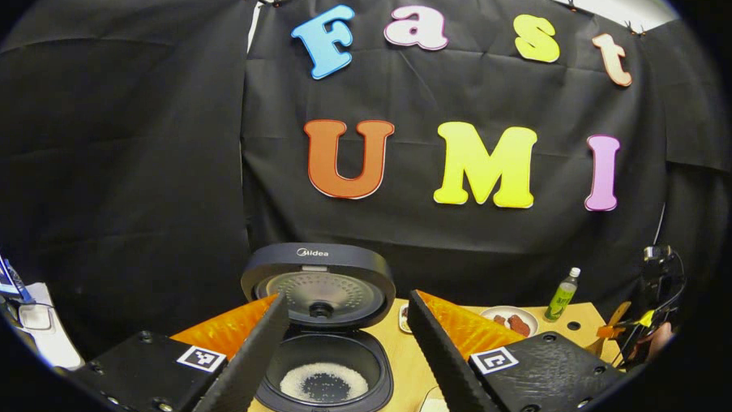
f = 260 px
Between pixel (422, 135) and pixel (308, 347), which is further from where the shot was taken?
(A) pixel (422, 135)
(B) pixel (308, 347)
A
Where along the depth axis is pixel (177, 319), counting from the camera?
(A) 68.5 cm
(B) 129.0 cm
(C) 243.0 cm
A
closer to camera: pixel (367, 2) or pixel (137, 159)?
(A) pixel (137, 159)
(B) pixel (367, 2)
A
How far away does pixel (485, 89) sit from the point where this was shot?
(A) 37.3 cm
(B) 67.4 cm
B
Estimate the camera's range to pixel (195, 272).
(A) 76.5 cm
(B) 323.3 cm
(C) 157.3 cm
A
